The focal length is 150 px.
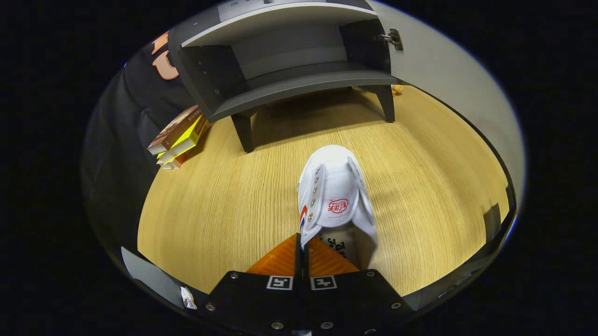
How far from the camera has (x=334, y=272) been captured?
0.079 m

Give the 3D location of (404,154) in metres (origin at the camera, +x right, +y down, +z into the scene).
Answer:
(0.178, -0.041, 0.228)

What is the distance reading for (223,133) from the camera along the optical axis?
1.338 ft

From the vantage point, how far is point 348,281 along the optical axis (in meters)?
0.062

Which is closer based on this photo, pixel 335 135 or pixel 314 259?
pixel 314 259

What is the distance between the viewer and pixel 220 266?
0.177m

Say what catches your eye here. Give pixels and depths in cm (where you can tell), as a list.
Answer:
- white canvas shoe [334, 196]
- wooden floor [224, 200]: 25.5 cm
- grey shoe cabinet [289, 84]: 22.4 cm

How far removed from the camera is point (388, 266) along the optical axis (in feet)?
0.449

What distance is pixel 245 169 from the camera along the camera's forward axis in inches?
11.39

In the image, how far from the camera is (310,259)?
0.325ft

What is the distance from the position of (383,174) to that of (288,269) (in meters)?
0.204

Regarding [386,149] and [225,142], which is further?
[225,142]

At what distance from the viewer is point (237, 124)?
0.272 m

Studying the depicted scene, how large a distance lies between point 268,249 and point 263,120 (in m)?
0.358

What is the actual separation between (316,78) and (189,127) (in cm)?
40.8

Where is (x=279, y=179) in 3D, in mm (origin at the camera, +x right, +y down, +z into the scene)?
(-40, 11, 255)

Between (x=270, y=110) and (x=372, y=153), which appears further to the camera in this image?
(x=270, y=110)

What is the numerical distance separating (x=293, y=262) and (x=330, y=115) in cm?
34.1
